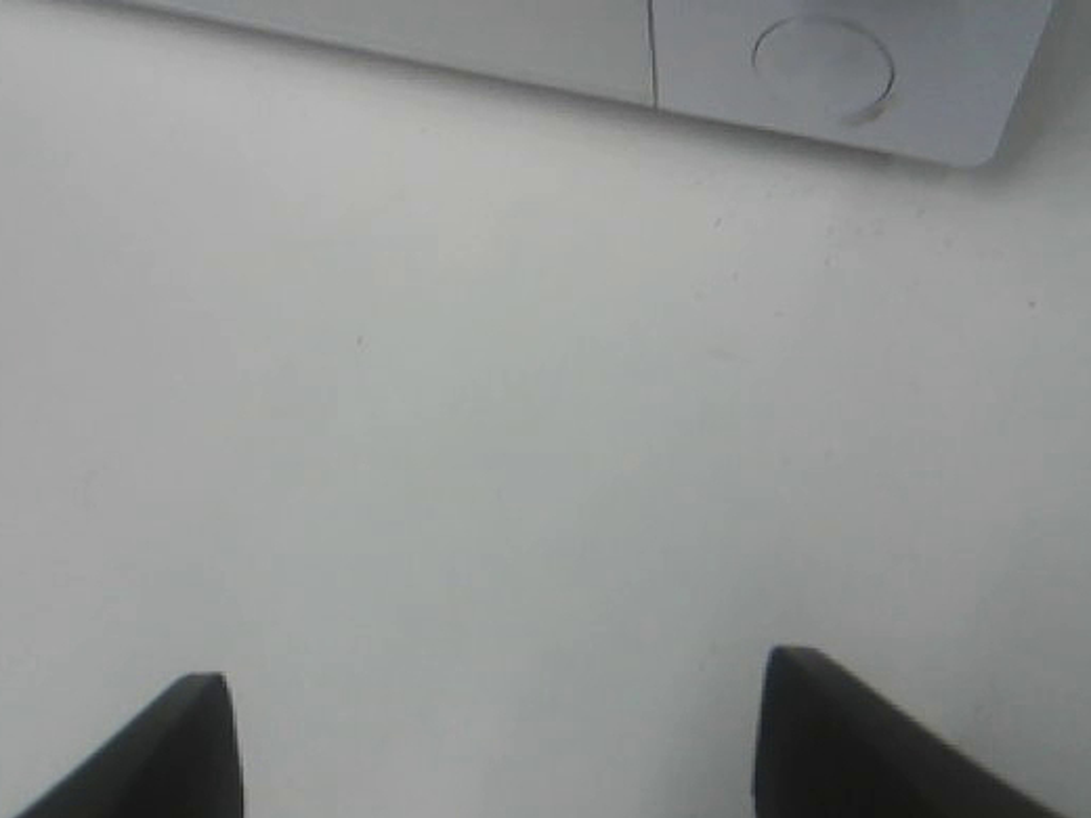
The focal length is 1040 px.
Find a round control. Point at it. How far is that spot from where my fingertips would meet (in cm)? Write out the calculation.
Where the fingertips would meet: pixel (474, 736), depth ≈ 12.0 cm
Round control: pixel (823, 63), depth ≈ 28.0 cm
Ahead = object depth - fingertip depth = 28.0 - 12.0 = 16.0 cm
Right of the fingertips ≈ 9.3 cm
Down from the fingertips ≈ -13.8 cm
Straight-line distance = sqrt(ahead^2 + right^2 + down^2) = sqrt(16.0^2 + 9.3^2 + (-13.8)^2) = 23.1 cm
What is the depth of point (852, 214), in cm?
31.5
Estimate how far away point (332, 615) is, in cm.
29.4
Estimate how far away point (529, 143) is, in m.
0.343
